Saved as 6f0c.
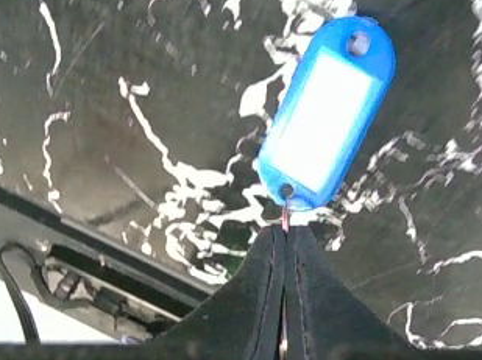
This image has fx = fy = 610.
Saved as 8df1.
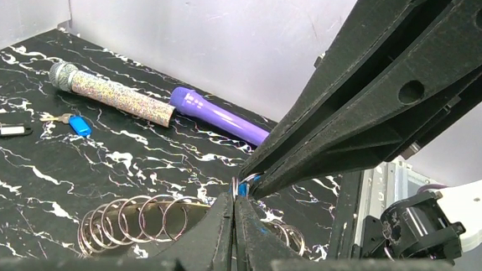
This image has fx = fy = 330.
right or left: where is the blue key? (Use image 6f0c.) Right
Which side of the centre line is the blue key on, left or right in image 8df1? Left
